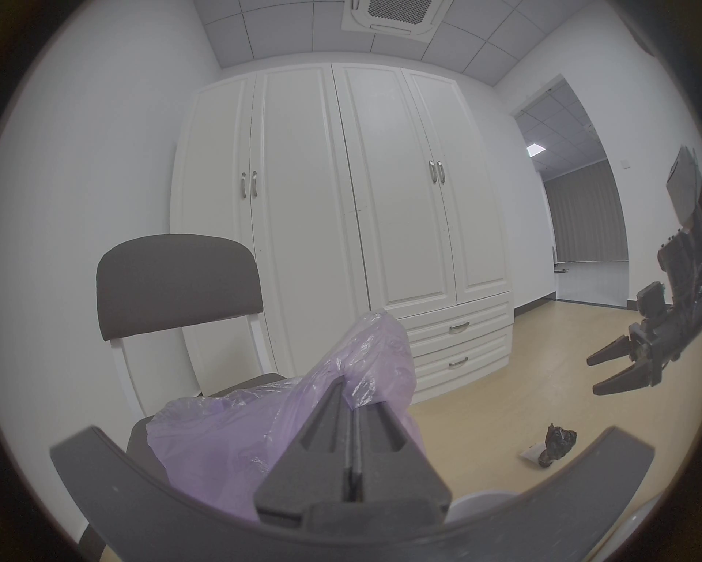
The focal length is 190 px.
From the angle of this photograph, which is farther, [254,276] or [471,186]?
[471,186]

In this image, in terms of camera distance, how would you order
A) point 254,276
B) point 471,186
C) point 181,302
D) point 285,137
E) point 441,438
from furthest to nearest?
point 471,186
point 285,137
point 441,438
point 254,276
point 181,302

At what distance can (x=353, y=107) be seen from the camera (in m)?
0.68

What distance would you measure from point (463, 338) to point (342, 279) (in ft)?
2.02

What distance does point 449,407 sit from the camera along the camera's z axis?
2.286 ft

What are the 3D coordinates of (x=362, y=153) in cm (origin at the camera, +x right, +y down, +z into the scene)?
(4.8, -52.8, 69.1)

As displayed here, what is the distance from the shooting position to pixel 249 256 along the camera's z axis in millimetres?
456

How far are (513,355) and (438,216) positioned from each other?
101.0cm

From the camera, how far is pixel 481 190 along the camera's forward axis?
0.78 meters

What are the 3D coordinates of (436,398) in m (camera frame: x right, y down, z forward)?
(0.415, 0.564, 0.779)

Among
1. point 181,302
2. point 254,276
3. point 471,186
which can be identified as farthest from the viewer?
point 471,186

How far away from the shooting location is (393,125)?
70.3 centimetres

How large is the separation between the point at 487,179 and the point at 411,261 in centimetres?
64.9

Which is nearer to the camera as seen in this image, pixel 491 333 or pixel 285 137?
pixel 285 137

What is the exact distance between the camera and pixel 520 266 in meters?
1.48

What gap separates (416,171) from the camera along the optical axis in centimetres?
72.5

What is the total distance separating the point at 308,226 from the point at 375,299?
37.3 cm

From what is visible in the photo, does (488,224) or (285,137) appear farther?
(488,224)

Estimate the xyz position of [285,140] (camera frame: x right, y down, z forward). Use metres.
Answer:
(-0.271, -0.585, 0.647)

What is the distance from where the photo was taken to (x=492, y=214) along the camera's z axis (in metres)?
0.79

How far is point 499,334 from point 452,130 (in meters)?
1.10

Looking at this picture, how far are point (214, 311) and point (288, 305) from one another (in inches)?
12.62

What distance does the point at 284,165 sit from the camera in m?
0.65
